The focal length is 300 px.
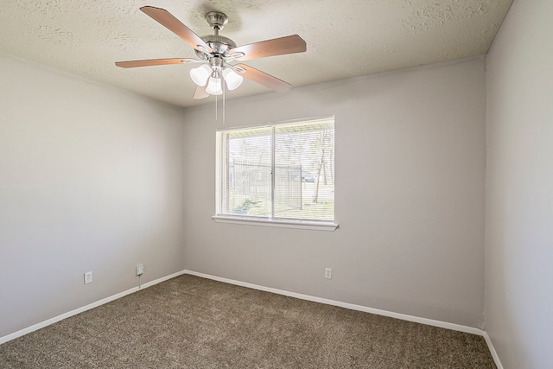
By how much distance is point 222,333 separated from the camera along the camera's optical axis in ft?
8.63

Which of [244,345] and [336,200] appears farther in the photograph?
[336,200]

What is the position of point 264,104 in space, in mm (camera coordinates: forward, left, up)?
(3648, 143, 984)

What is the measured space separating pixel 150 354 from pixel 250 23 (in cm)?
256

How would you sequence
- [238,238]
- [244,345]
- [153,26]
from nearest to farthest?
[153,26] < [244,345] < [238,238]

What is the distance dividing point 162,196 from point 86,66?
176cm

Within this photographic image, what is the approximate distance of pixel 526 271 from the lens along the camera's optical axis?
1623 mm

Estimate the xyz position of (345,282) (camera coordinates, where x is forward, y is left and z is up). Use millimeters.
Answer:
(3168, -730, -1038)

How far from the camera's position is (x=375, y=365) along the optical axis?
2176 millimetres

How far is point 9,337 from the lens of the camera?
250 centimetres

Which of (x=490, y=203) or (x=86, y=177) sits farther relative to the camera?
(x=86, y=177)

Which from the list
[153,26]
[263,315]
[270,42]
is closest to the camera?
[270,42]

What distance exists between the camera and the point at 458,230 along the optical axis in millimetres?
2637

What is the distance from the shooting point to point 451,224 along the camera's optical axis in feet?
8.74

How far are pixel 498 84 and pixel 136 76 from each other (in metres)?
3.18

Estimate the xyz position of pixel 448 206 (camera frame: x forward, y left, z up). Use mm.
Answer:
(2678, -1541, -202)

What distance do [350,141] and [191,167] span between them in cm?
229

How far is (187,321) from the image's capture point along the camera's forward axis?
2.85 m

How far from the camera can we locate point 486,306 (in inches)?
99.3

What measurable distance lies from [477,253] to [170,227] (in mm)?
3559

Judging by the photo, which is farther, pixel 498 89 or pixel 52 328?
pixel 52 328

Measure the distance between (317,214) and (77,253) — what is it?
8.34 feet

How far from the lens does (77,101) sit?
118 inches
